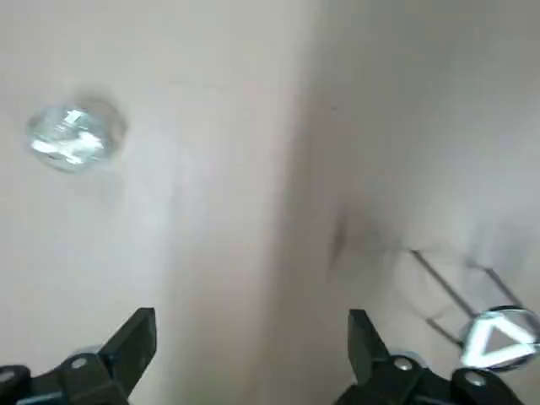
sideways and vertical correction to aim the gripper at the alcohol lamp at (x=72, y=139)? A rough figure will do.
Answer: 24 cm left and 10 cm up
Along the line the hand is pointing, how far ahead of the fingertips does the alcohol lamp at (x=72, y=139) lie? A rough figure will do.
Answer: around 26 cm
